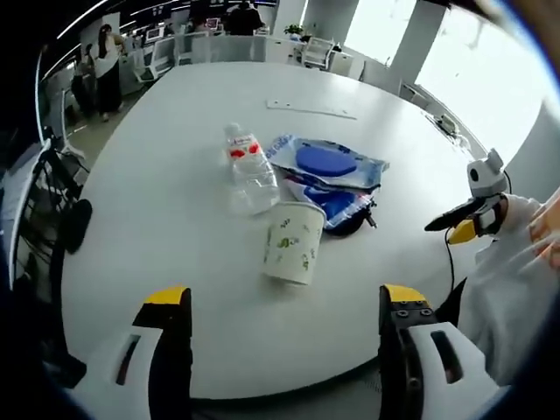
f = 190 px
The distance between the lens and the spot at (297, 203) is 201 mm.
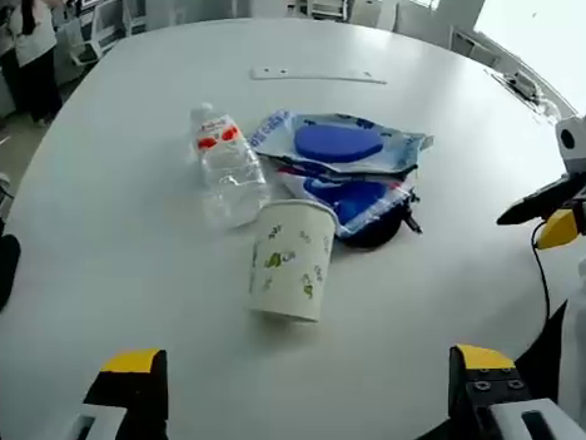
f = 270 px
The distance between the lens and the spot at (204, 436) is 148 mm.
